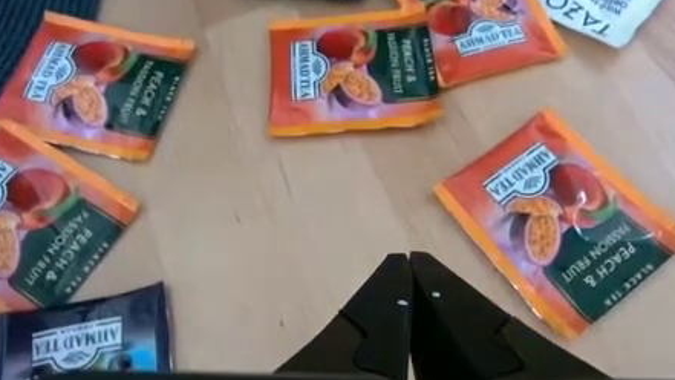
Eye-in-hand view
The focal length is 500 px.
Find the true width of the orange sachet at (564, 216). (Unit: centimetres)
approx. 7.4 cm
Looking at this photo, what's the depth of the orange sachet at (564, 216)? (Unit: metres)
approx. 0.192 m
